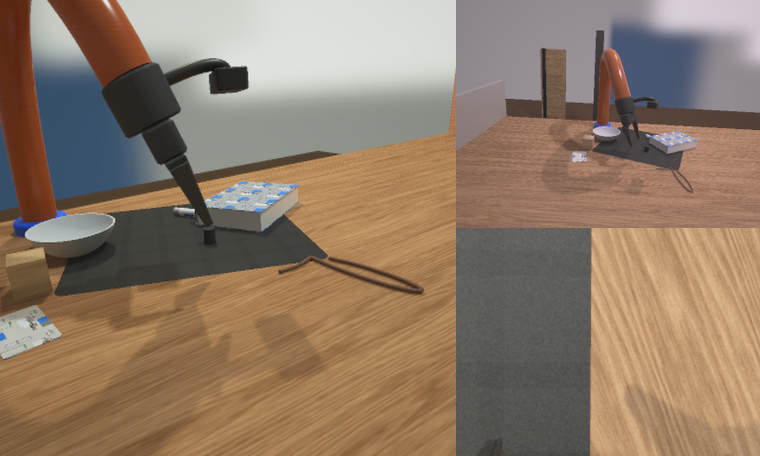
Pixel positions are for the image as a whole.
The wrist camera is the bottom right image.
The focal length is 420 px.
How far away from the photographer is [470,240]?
0.20 meters

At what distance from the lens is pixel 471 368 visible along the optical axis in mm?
207

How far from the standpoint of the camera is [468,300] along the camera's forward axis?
20.3cm

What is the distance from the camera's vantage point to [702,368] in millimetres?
223

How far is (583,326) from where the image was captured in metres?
0.21

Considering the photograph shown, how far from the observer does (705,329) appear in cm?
22.1

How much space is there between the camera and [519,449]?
0.702 feet
